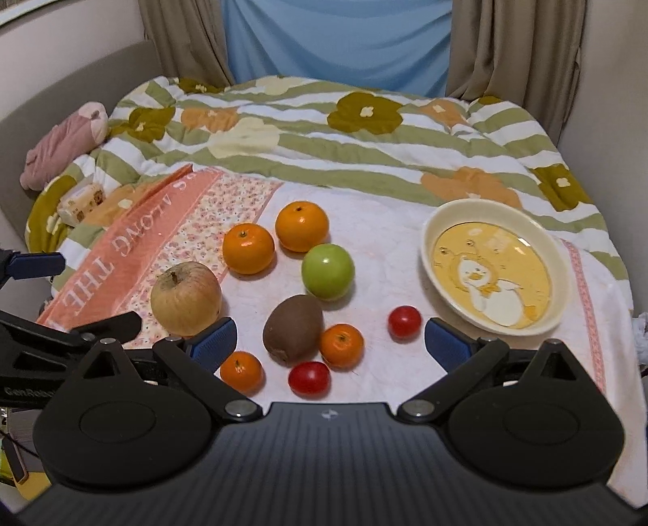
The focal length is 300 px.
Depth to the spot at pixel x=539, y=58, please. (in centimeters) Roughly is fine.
87 centimeters.

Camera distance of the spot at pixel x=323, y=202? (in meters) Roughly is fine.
0.41 meters.

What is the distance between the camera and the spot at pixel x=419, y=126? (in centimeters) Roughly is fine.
83 centimeters.

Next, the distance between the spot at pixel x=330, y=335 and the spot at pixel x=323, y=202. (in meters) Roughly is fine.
0.21 meters.

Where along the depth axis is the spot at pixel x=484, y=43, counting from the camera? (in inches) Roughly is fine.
33 inches.

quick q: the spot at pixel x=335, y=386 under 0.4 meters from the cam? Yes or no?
Yes.

